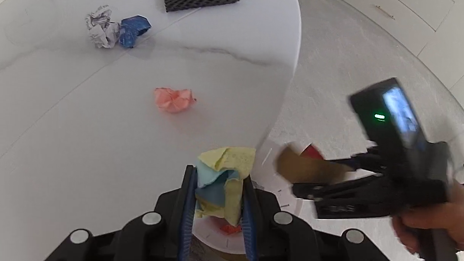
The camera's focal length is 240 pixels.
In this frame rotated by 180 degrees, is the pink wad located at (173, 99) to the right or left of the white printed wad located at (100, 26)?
Left
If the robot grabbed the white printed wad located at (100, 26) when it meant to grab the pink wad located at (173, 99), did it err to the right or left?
Left
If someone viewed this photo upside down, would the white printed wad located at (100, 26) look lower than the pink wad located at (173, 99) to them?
Yes
